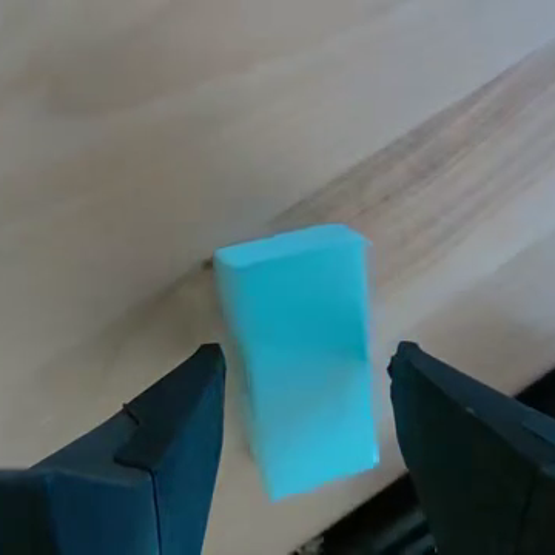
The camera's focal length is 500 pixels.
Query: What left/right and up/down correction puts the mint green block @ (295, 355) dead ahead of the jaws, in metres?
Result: It needs 0.001 m left and 0.003 m up.
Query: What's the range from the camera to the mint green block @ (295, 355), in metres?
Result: Depth: 0.109 m.
